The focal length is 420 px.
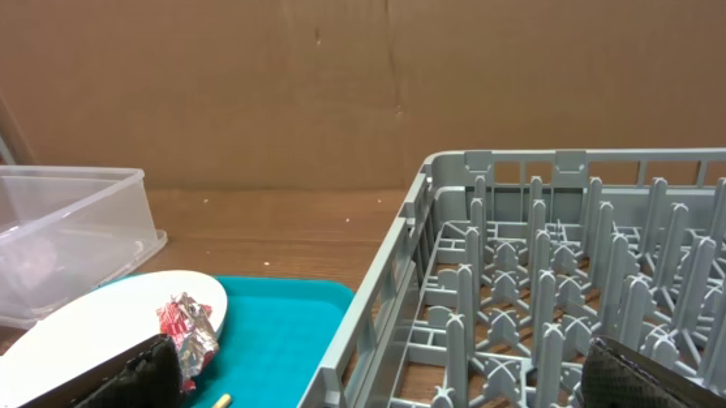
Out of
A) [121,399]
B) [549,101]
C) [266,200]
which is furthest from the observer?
[266,200]

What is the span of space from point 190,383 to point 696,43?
2.050 ft

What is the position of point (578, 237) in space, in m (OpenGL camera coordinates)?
(0.232, -0.037, -0.447)

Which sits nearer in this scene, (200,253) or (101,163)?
(200,253)

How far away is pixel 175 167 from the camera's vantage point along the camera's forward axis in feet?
2.469

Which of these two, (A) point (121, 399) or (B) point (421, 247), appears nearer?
(A) point (121, 399)

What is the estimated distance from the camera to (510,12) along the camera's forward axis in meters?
0.508

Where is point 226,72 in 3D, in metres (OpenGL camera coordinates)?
(-0.206, 0.199, -0.645)

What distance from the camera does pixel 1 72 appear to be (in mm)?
762

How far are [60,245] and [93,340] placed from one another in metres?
0.116

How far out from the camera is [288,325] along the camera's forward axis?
0.394 metres

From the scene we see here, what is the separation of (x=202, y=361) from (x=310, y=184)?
1.294 ft

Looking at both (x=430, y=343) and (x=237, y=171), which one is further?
(x=237, y=171)

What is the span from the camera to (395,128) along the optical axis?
61.1 cm

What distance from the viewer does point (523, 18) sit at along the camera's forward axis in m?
0.507

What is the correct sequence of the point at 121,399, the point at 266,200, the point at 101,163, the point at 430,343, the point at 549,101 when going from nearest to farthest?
the point at 121,399 → the point at 430,343 → the point at 549,101 → the point at 266,200 → the point at 101,163

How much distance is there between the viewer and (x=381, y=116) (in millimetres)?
610

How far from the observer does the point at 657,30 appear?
1.557 ft

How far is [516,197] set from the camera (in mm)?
471

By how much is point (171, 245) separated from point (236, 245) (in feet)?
0.316

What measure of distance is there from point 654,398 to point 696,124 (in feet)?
1.910

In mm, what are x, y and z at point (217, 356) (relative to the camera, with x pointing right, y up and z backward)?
(-125, -131, -368)

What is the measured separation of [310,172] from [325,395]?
495 mm
